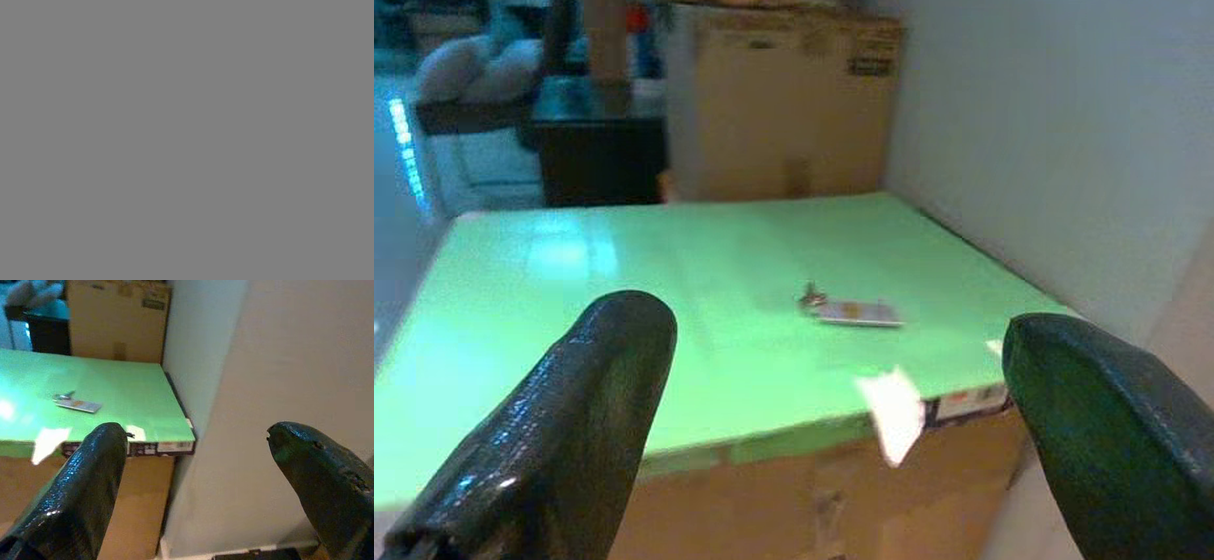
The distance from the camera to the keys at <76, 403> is 20.1 inches.
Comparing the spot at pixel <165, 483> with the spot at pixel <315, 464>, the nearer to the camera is the spot at pixel <315, 464>.
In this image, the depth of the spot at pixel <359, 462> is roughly 2.7 inches.
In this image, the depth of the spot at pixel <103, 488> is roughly 2.8 inches.
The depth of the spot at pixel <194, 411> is 20.6 inches.
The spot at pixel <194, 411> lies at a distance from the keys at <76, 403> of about 10.1 inches.
